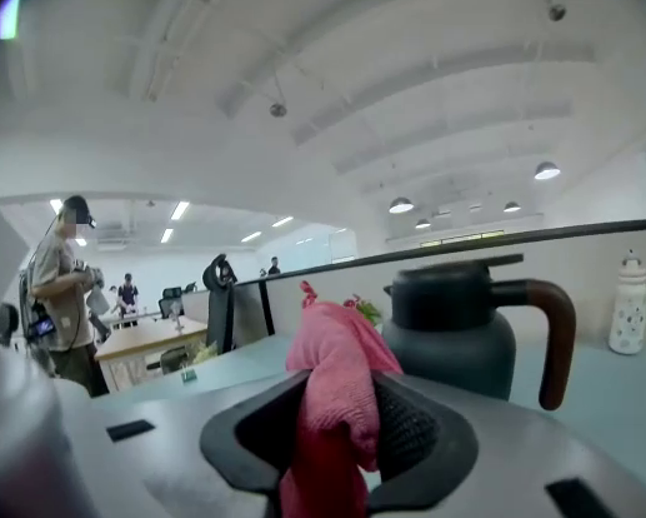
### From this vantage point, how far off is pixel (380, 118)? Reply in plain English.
Estimated at 9.8ft.

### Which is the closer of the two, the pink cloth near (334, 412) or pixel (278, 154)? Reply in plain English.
The pink cloth near (334, 412) is nearer.

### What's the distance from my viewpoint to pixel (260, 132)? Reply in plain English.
Pixel (260, 132) sits about 9.2ft away.

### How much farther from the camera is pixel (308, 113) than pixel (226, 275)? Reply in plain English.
6.3ft.

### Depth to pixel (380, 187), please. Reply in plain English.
Close to 16.4ft.

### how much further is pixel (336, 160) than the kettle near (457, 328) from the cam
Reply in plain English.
Looks like 13.6ft.

